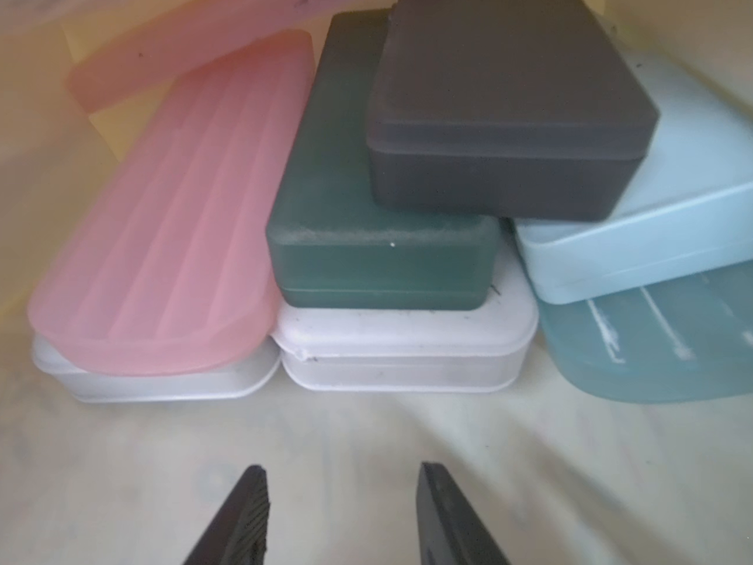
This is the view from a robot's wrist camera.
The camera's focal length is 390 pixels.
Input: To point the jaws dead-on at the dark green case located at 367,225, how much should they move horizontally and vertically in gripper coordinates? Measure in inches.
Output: Right: 0.3 in, up: 1.6 in
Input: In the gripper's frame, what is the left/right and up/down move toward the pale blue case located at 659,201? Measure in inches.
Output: Right: 3.7 in, up: 1.9 in
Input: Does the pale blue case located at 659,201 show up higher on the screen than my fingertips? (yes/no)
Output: Yes
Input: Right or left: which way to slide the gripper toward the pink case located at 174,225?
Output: Left
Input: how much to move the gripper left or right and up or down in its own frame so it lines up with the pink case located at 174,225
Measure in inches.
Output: Left: 2.7 in, up: 1.0 in
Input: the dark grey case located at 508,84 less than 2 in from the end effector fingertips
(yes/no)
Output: No
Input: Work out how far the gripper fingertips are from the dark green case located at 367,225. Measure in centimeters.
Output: Approximately 6.5 cm
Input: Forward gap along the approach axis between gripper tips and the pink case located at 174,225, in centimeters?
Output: Approximately 8.5 cm
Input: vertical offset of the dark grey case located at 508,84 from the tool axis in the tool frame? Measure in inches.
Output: Up: 3.1 in
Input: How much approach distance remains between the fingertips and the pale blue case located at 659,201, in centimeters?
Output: Approximately 5.0 cm
